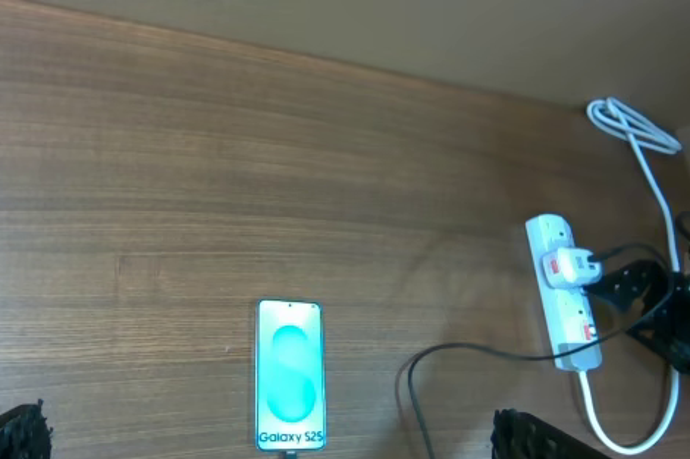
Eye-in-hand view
To get my fingers lined up with the small rectangular smartphone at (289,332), which way and how far do I move sideways? Round it. Don't use digits. Answer: right one centimetre
how much further forward from the fingertips to the small rectangular smartphone
Round it. Don't use digits. Answer: thirty-four centimetres
